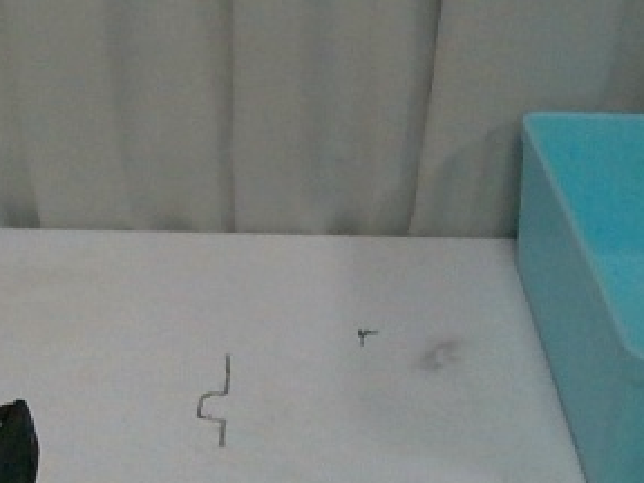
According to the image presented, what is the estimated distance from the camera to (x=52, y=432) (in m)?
0.45

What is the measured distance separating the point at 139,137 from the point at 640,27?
1.021 ft

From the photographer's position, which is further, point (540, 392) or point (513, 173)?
point (513, 173)

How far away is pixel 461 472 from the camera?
0.44 meters

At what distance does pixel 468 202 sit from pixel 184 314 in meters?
0.20

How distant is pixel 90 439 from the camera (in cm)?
44.9

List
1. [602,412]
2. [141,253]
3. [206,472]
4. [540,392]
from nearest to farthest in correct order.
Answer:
1. [602,412]
2. [206,472]
3. [540,392]
4. [141,253]

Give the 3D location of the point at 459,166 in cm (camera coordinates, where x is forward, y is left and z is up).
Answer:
(57.4, -8.8, 4.8)

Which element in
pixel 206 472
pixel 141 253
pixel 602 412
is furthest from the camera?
pixel 141 253

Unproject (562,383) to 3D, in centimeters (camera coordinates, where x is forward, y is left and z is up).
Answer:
(47.1, -12.5, -7.4)

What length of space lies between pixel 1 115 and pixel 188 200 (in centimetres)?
13.1

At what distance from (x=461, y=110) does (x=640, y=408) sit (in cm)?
23.4

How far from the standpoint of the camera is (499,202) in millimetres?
595

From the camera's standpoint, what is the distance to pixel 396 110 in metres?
0.55

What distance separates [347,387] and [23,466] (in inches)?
15.57

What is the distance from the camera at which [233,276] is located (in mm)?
571

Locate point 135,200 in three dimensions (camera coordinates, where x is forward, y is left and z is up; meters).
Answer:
(0.592, 0.125, 0.028)

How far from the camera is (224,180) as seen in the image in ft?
1.92

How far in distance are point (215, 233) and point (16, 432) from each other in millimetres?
519

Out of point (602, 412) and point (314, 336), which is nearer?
point (602, 412)

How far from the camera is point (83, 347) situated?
0.51 metres

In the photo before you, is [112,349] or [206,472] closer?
[206,472]

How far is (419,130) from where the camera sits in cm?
56.3
